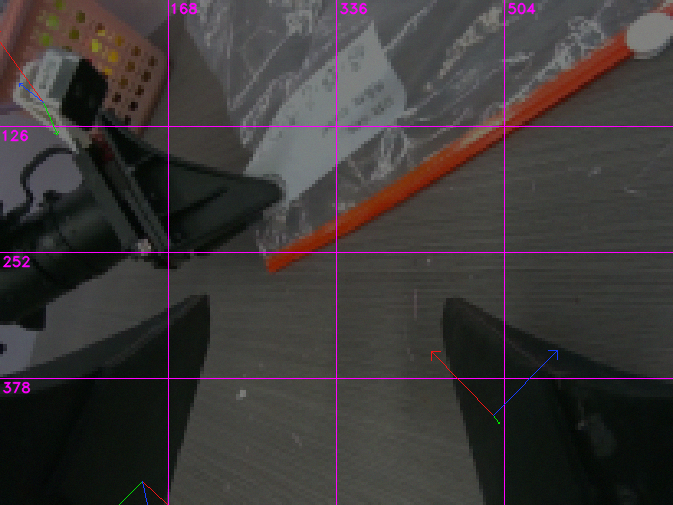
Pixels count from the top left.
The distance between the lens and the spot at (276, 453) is 10.4 inches.
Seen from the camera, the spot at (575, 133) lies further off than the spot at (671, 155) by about 1.1 inches.
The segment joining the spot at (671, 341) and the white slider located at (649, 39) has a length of 4.9 inches.
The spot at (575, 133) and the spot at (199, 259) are 12.6 inches apart.
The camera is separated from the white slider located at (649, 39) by 6.8 inches.
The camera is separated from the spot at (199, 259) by 15.5 inches.
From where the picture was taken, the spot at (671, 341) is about 5.9 inches away.
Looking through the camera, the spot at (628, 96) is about 7.1 inches away.
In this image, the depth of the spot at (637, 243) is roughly 6.4 inches.
